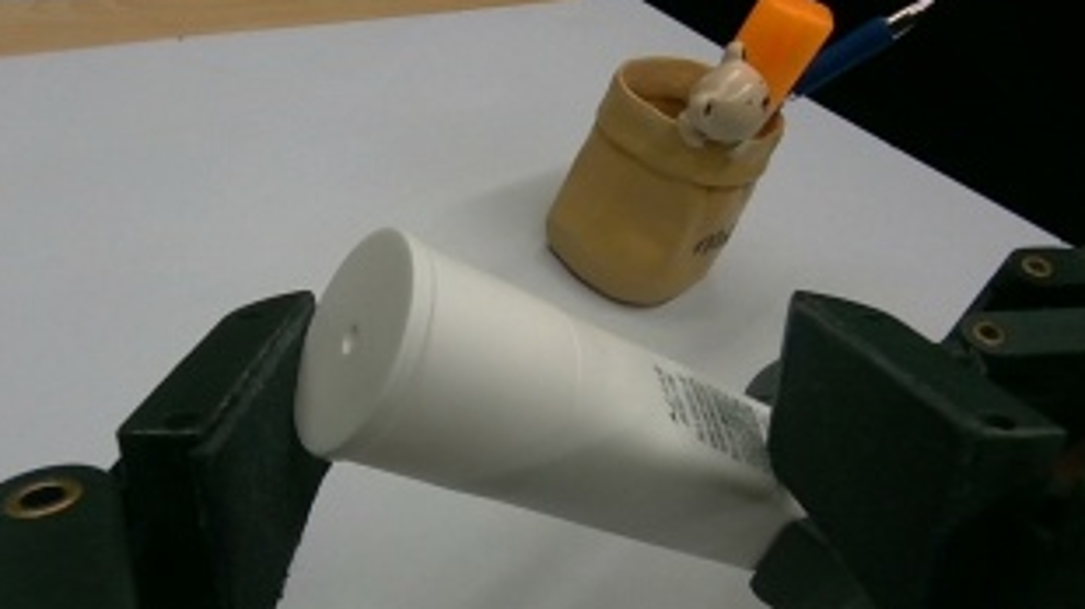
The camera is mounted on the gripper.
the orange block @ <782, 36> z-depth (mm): 261
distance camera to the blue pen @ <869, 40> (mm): 287
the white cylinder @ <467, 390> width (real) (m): 0.02
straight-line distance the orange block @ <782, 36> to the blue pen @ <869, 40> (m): 0.05
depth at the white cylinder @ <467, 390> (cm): 7
